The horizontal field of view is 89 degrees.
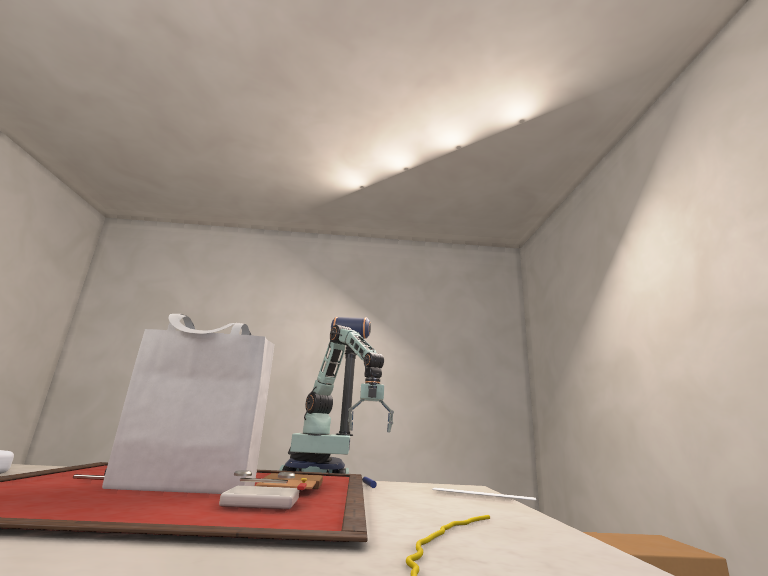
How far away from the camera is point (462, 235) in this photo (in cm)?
356.5

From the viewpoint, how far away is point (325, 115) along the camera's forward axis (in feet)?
7.417

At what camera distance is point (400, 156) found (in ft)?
8.430

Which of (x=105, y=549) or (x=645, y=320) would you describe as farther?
(x=645, y=320)

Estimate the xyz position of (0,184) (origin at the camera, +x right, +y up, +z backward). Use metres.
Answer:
(-2.523, 0.681, -2.552)

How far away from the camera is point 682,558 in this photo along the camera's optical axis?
3.426ft

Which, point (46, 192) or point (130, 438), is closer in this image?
point (130, 438)

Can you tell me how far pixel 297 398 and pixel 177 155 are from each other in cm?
201.2

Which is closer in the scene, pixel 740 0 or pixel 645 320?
pixel 740 0

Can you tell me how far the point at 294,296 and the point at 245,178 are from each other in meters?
1.078

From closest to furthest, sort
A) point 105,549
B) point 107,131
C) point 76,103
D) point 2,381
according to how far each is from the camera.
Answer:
point 105,549, point 76,103, point 107,131, point 2,381

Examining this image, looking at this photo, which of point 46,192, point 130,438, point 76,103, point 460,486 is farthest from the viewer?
point 46,192

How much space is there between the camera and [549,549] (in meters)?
0.764

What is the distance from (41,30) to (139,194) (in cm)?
145.9

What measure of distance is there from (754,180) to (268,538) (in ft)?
6.588

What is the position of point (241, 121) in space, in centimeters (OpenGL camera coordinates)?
(-86.0, 100.4, -234.0)

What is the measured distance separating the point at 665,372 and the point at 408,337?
6.265 feet

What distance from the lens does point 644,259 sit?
6.725 feet

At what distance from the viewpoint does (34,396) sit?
2.934 m

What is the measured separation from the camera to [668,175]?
6.309ft

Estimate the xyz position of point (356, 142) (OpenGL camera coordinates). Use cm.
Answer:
(-17.5, 92.4, -246.3)

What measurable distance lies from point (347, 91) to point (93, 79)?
137.7 centimetres

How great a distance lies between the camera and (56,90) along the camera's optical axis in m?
2.184
